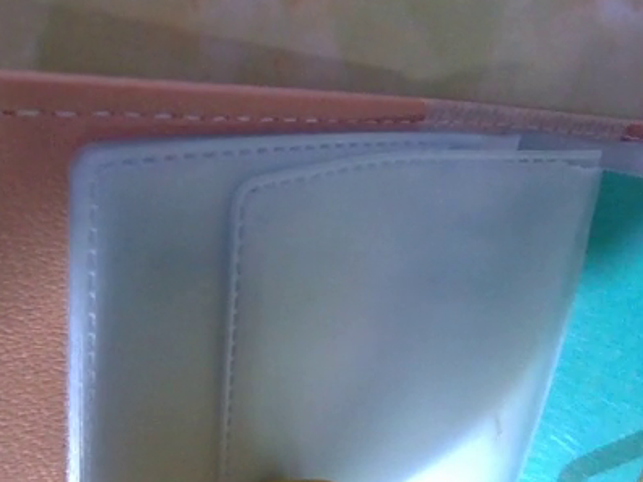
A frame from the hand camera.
(1) What depth would a depth sensor at the camera report for the surface at (293, 327)?
Solution: approx. 8.1 cm
(2) Based on this photo, what's the distance between the surface at (624, 76) and the surface at (442, 413)?
Solution: approx. 6.4 cm
(3) What's the camera depth reading for the surface at (452, 13)?
Solution: approx. 8.5 cm
(4) Any idea how far the surface at (452, 13) is from the surface at (481, 112)?
Solution: approx. 1.4 cm
